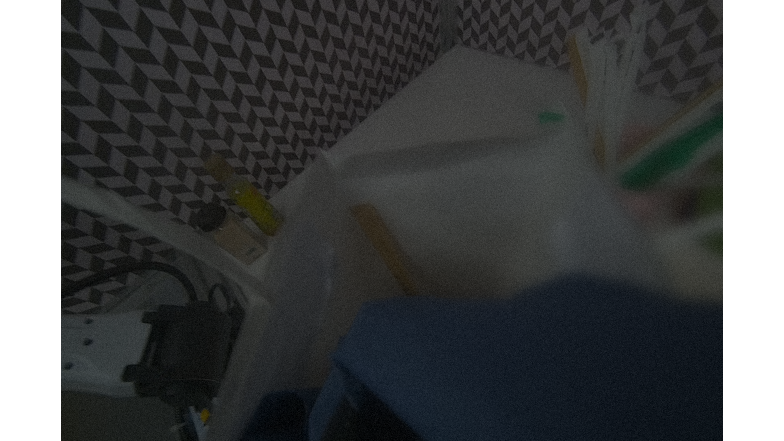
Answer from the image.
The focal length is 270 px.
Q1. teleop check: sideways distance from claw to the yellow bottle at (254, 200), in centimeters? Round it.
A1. 19 centimetres to the left

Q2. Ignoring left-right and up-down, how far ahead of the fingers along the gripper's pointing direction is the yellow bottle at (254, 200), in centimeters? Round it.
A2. 34 centimetres

